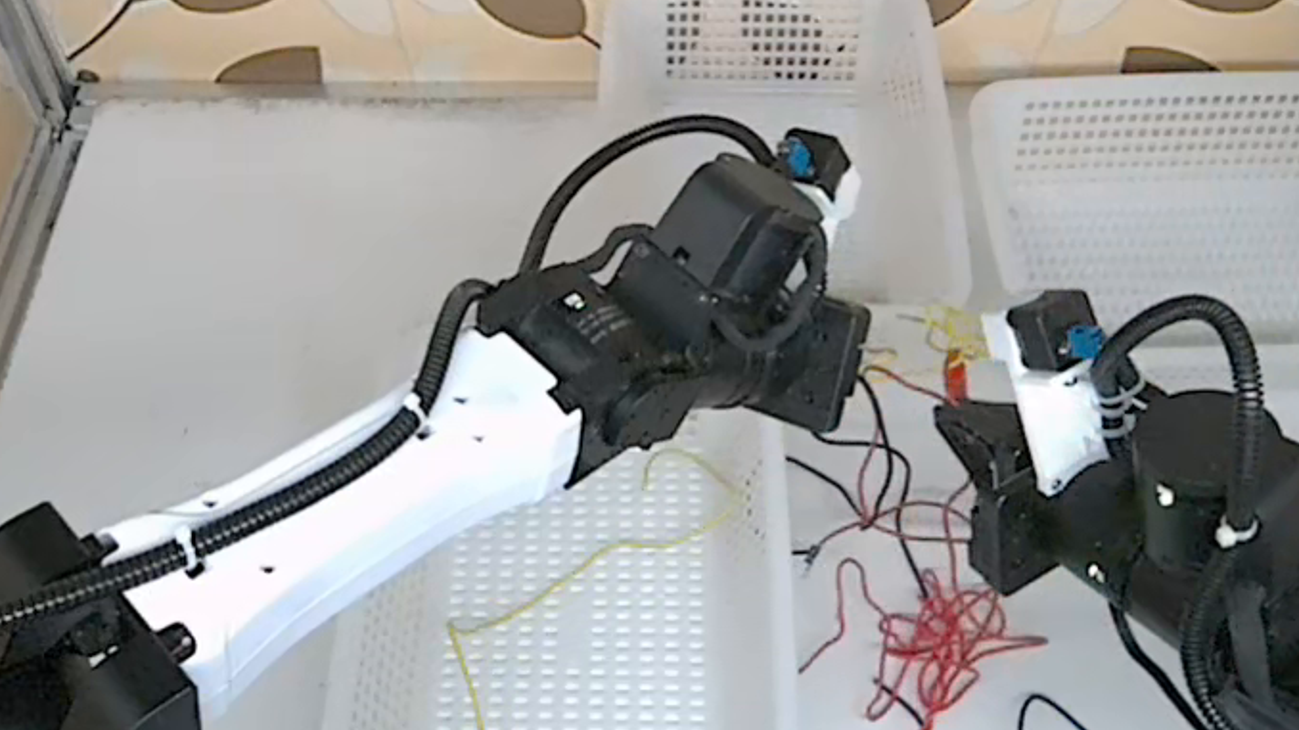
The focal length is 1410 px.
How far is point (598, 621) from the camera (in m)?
0.92
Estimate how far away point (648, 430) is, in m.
0.59
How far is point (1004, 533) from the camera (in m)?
0.66
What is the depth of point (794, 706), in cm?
78.7
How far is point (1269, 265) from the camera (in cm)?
111.2
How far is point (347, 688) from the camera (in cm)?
80.0
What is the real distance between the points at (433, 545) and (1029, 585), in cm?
31.4
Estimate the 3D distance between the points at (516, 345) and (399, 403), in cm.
5.4
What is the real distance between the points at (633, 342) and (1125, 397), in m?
0.23
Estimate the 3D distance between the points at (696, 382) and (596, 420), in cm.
6.0
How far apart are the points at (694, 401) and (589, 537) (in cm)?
37.9
